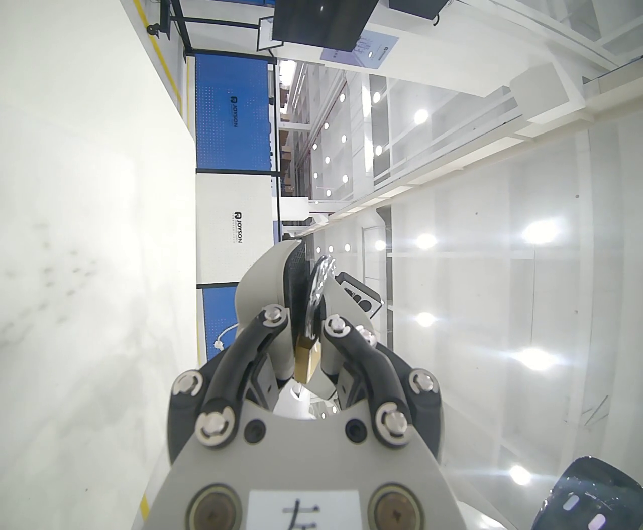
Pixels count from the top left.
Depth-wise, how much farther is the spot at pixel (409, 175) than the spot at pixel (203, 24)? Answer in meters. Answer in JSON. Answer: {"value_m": 2.68}
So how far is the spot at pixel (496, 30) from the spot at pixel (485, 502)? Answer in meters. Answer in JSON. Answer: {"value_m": 7.83}
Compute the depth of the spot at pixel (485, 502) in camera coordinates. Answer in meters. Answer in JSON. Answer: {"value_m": 4.24}
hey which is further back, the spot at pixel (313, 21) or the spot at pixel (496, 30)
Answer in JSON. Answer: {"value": "spot at pixel (496, 30)"}
